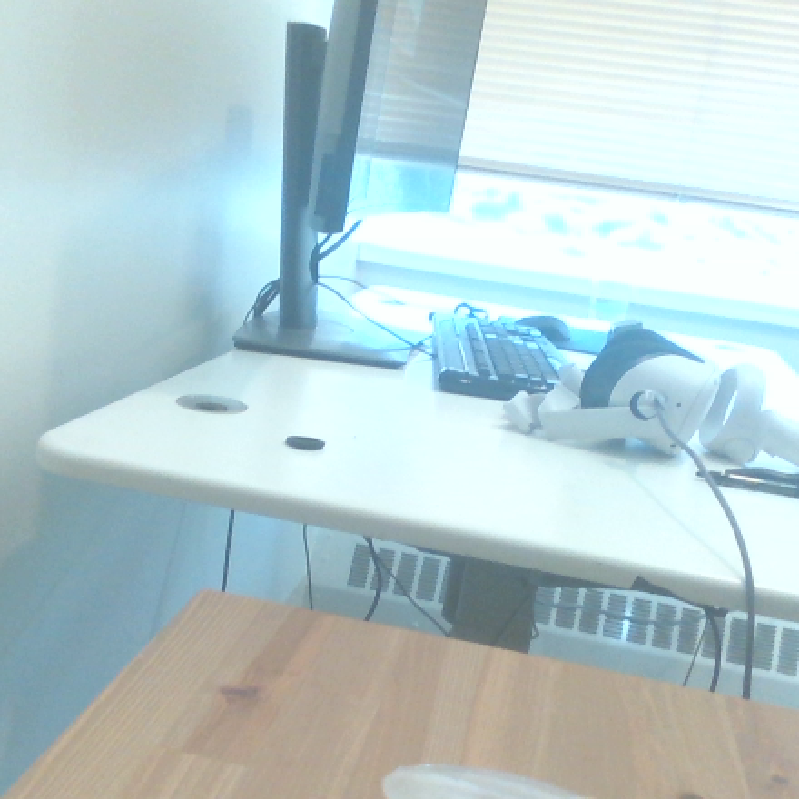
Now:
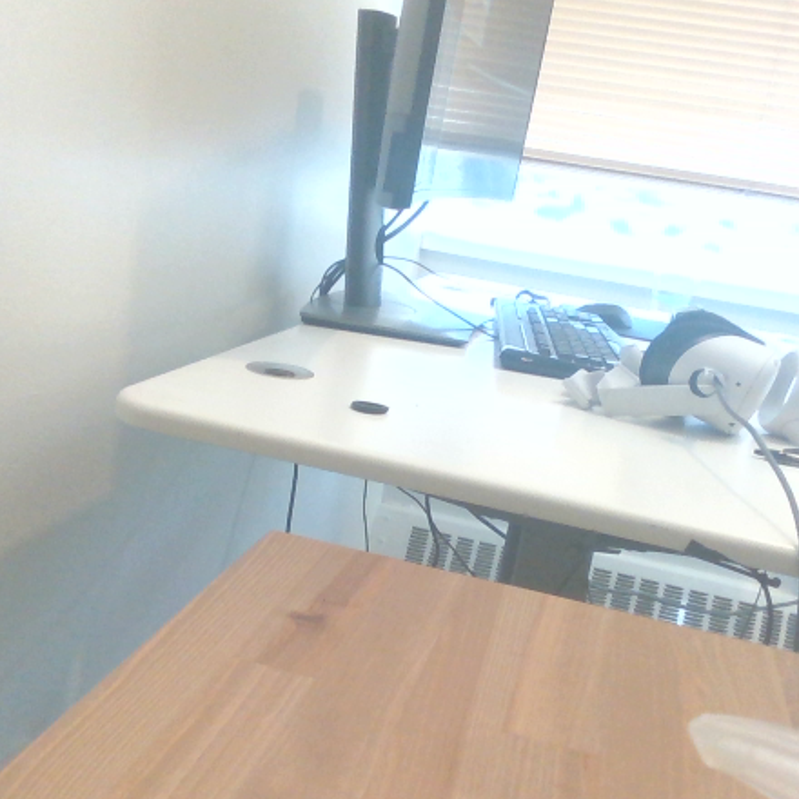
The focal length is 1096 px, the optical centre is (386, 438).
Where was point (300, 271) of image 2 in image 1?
[233, 291]
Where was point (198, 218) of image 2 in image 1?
[123, 245]
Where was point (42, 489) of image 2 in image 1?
out of view
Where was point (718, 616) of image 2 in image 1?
[665, 620]
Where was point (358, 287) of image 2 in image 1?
[293, 309]
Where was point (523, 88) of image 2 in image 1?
[456, 97]
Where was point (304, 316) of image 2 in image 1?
[237, 341]
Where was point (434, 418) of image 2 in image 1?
[373, 451]
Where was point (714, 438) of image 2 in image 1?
[656, 460]
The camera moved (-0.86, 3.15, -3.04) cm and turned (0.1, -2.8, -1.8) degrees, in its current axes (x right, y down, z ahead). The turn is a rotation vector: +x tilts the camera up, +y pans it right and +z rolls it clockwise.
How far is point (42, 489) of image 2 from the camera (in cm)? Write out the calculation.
Same point in image 1: out of view, so can't triangulate
Depth by eye ≈ 101.8 cm
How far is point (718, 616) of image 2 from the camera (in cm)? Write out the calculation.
Same point in image 1: (665, 620)
Lens distortion: small
Corrected for the turn = (665, 620) rotated by (-0.1, 2.8, 1.8) degrees = (717, 634)
Parallax in y = 634 - 616 = 18 px
Pixels from centre = 634 - 438 = 196 px
Depth = (focal length * move down - pixels from centre * move ahead) / parallax = (1096 * 3.15 - 196 * (-3.04)) / 18 = (3452.4 - (-595.84)) / 18 = 4048.24 / 18 = 224.9 cm
